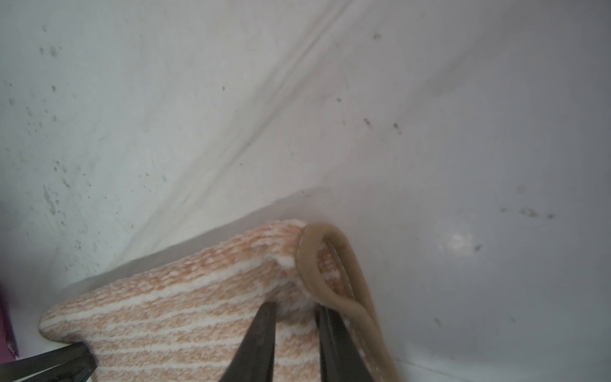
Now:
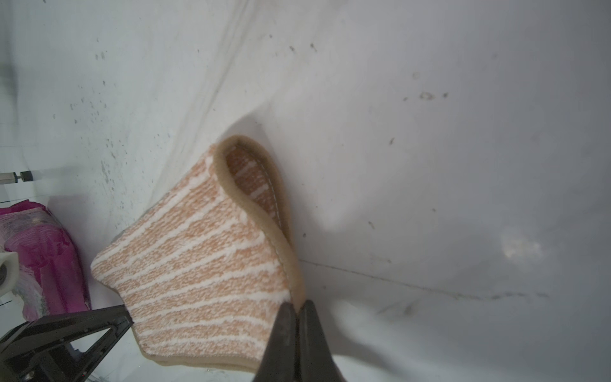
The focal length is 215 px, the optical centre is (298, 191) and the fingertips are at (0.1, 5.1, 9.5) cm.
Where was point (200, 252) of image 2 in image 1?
[226, 331]
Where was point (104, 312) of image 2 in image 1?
[57, 368]
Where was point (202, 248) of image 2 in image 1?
[231, 327]
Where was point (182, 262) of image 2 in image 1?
[195, 336]
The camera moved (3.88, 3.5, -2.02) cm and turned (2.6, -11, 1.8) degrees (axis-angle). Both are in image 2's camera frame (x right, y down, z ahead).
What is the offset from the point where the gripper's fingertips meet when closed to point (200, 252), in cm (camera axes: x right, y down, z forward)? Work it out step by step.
In image 1: (226, 331)
Lens distortion: small
With the camera's turn undone = (226, 331) rotated by (-2.6, 11, -1.8) degrees = (273, 340)
Parallax in y = 340 - 252 = 88 px
Pixels from centre = 340 - 191 = 149 px
Depth = (focal length * move down - pixels from centre * move ahead) / parallax = (215 * 3.5 - 149 * (-2.02)) / 88 = (752.5 - (-300.98)) / 88 = 1053.48 / 88 = 12.0 cm
Right of the camera: about -5.4 cm
Down from the camera: about 3.2 cm
From the fingertips = (right, down, depth) - fingertips = (-5.4, 3.2, 12.0) - (0.1, 5.1, 9.5) = (-5.5, -1.9, 2.5) cm
Between the fingers? no
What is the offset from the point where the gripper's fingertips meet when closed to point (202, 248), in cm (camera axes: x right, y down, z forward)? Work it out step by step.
In image 1: (231, 327)
Lens distortion: small
With the camera's turn undone = (231, 327) rotated by (-2.6, 11, -1.8) degrees = (277, 337)
Parallax in y = 337 - 248 = 89 px
Pixels from centre = 337 - 191 = 146 px
Depth = (focal length * move down - pixels from centre * move ahead) / parallax = (215 * 3.5 - 146 * (-2.02)) / 89 = (752.5 - (-294.92)) / 89 = 1047.42 / 89 = 11.8 cm
Right of the camera: about -5.3 cm
Down from the camera: about 2.9 cm
From the fingertips = (right, down, depth) - fingertips = (-5.3, 2.9, 11.8) - (0.1, 5.1, 9.5) = (-5.4, -2.2, 2.3) cm
Between the fingers? no
